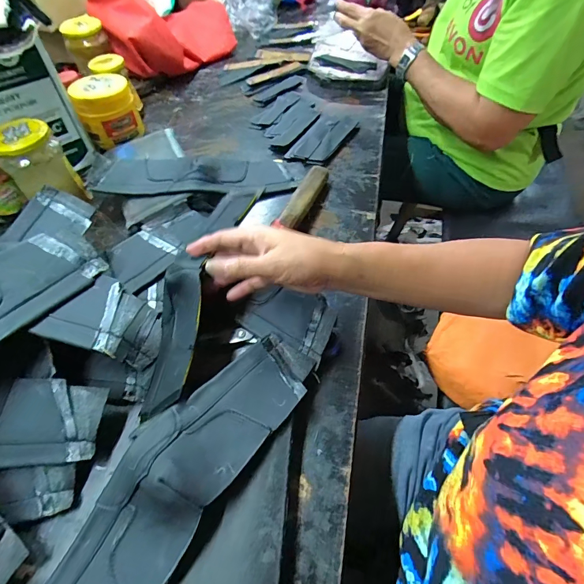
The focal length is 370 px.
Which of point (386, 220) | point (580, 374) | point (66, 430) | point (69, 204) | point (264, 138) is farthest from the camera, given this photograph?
point (386, 220)

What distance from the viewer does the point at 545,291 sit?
12.42 inches

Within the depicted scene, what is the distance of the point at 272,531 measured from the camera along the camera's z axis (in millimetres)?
300

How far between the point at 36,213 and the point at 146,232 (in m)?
0.125

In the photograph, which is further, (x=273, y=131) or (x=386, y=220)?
(x=386, y=220)

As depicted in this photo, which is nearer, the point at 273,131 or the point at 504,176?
the point at 273,131

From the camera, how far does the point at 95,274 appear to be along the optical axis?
383mm

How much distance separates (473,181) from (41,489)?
0.846m

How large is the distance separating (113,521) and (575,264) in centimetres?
41.7

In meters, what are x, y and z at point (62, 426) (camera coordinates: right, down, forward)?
(-0.214, 0.126, 0.346)

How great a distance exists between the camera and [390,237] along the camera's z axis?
5.040 ft

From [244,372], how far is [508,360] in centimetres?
40.4

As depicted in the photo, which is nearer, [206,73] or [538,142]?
[538,142]

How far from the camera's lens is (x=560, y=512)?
0.191 m

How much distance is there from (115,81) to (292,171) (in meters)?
0.335

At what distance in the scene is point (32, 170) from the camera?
0.489 meters

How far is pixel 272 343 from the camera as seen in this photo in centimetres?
39.6

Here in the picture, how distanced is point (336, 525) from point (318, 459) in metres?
0.055

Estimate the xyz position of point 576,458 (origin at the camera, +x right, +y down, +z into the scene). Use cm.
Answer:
(14.8, 8.7, 19.3)

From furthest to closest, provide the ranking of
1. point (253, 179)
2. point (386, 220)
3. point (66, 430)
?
1. point (386, 220)
2. point (253, 179)
3. point (66, 430)

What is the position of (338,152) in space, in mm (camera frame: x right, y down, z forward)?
(78, -235, 623)

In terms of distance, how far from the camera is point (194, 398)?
0.351 meters

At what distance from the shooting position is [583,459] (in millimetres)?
190
